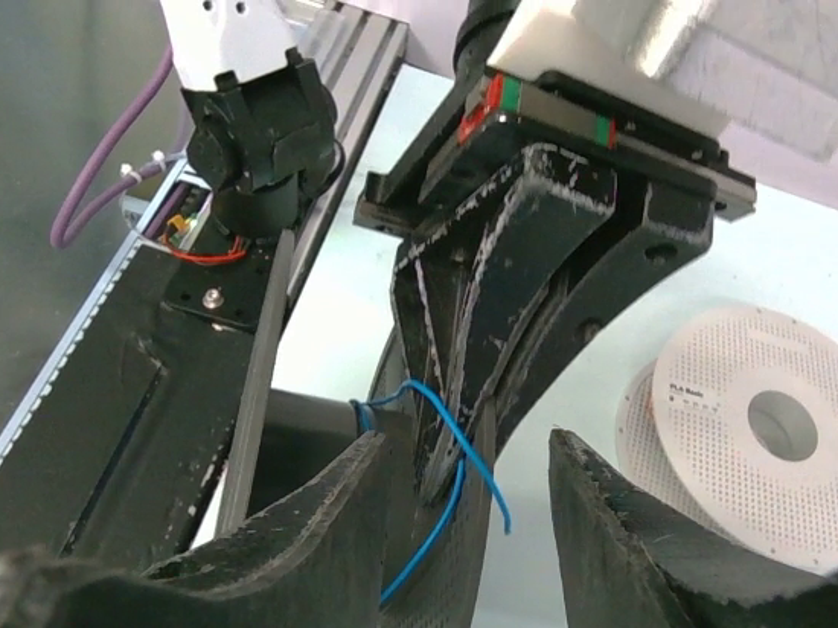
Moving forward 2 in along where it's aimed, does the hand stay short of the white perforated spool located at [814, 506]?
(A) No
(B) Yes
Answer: (B) Yes
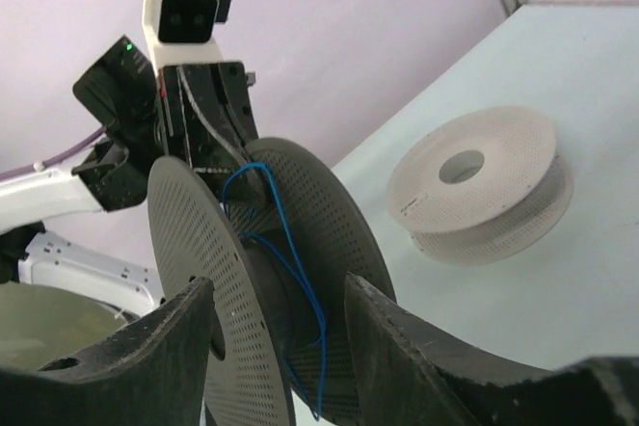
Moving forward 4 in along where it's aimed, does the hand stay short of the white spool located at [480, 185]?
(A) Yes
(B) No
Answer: (A) Yes
